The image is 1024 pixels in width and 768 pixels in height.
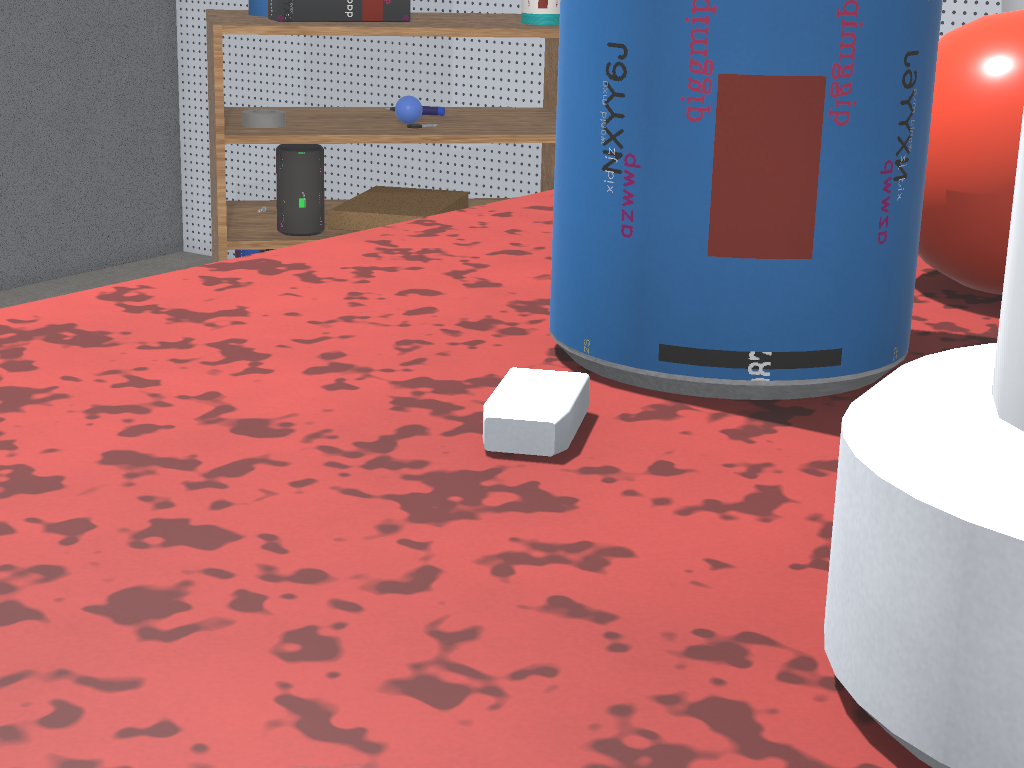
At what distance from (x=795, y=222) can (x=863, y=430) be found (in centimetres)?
11.8

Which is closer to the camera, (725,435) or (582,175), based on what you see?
(725,435)

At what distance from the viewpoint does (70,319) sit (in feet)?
1.171

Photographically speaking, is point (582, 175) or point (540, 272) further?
point (540, 272)

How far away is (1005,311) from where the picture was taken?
0.613 ft

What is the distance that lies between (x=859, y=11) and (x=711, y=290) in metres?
0.056

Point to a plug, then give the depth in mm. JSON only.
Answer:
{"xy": [535, 411], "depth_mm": 276}

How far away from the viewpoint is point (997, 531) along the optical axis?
0.162 meters

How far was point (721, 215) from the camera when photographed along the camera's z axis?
298 millimetres

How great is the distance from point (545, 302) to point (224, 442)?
4.84 inches

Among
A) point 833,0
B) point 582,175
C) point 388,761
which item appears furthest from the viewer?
point 582,175

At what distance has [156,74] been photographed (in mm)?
4111

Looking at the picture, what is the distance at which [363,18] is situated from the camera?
7.475 feet

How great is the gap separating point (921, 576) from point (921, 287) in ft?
0.823

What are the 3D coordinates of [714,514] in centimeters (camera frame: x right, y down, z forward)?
(3.1, 2.0, 25.2)

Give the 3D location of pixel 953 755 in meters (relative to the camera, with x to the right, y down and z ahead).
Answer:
(0.046, 0.039, 0.170)

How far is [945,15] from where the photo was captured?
120.99 inches

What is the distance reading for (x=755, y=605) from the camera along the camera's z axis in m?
0.219
